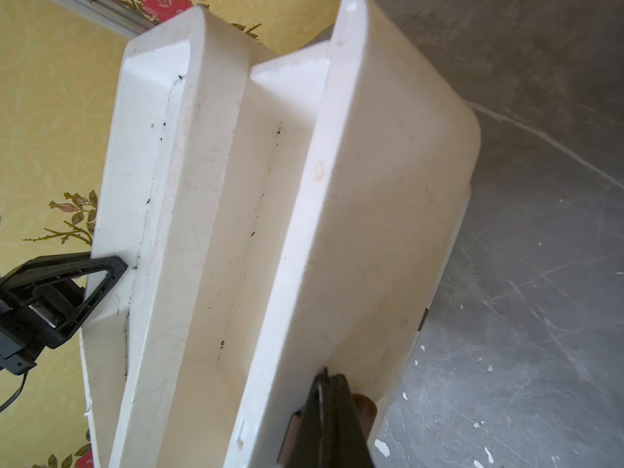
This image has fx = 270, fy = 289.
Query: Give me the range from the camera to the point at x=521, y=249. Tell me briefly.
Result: 22.1 cm, roughly.
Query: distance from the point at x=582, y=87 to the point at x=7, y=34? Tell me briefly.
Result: The distance is about 89.2 cm.
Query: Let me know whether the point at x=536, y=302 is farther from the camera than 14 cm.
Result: yes
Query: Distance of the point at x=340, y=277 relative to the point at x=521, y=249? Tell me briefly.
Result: Roughly 22.1 cm in a straight line.
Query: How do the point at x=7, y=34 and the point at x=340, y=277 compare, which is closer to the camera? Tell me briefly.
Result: The point at x=340, y=277 is closer.
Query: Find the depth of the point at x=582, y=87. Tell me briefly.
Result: The camera is 20.4 cm from the point at x=582, y=87.
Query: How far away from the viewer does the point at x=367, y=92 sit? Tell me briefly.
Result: The depth is 6.9 cm.
